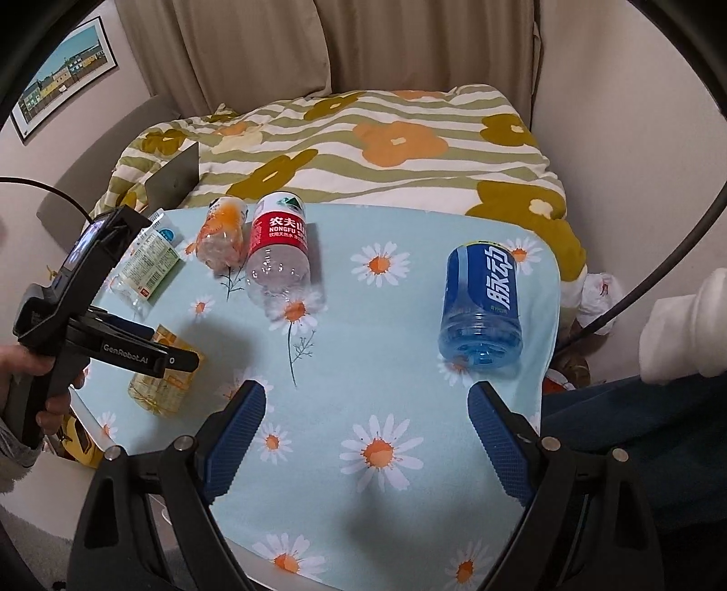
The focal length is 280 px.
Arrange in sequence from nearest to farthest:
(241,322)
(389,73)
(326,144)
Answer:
1. (241,322)
2. (326,144)
3. (389,73)

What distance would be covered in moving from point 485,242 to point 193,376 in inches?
12.13

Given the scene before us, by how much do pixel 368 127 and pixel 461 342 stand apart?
0.84 meters

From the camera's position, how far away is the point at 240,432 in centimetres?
8.6

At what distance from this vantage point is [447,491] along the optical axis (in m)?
0.17

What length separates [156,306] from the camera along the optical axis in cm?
31.1

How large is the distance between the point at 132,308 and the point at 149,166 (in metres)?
1.08

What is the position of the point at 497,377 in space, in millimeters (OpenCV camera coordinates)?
(112, 57, 211)

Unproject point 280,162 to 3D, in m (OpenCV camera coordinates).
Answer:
(-0.264, -0.464, 0.769)

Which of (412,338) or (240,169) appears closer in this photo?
(412,338)

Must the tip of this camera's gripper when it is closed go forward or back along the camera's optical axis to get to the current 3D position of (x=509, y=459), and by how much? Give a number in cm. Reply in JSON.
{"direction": "back", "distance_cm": 5.6}

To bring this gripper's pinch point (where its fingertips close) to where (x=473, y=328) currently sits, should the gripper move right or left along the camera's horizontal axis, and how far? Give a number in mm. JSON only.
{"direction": "right", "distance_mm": 73}

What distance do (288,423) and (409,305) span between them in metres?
0.15

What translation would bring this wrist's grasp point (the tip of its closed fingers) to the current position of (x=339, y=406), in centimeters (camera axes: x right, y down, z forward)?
(-2.1, 4.3, 9.1)

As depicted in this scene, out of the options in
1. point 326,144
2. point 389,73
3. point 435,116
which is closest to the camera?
point 326,144

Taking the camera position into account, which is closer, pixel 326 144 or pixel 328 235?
pixel 328 235

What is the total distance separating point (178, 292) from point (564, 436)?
1.515 feet

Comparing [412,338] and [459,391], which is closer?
[459,391]

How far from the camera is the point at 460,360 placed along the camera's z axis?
213 mm

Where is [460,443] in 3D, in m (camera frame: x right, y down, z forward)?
(0.075, 0.104, 0.190)

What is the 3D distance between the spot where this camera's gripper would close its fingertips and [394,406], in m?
0.10

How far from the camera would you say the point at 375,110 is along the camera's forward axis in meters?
0.82

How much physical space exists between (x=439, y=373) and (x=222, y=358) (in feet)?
0.69

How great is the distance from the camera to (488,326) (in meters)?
0.17

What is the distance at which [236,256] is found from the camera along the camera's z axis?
301 millimetres

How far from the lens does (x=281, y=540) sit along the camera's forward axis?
0.16 m

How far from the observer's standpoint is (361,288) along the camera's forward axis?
0.27 meters
